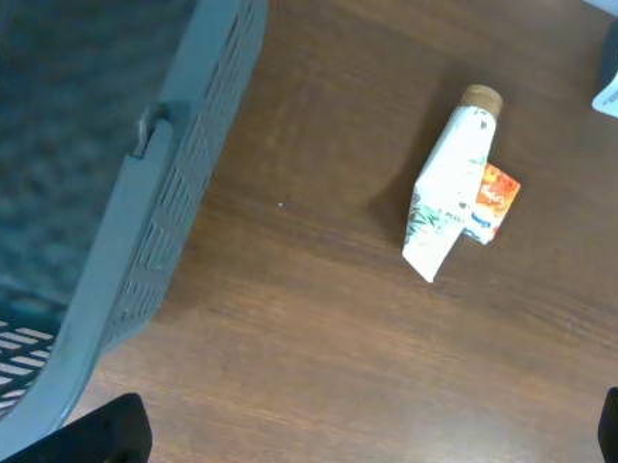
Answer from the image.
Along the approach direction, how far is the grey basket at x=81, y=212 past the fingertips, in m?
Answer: 0.334 metres
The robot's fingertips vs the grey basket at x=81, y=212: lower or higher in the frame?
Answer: lower
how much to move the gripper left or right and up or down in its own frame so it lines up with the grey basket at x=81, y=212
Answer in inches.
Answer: 11.1 inches left, 3.2 inches down
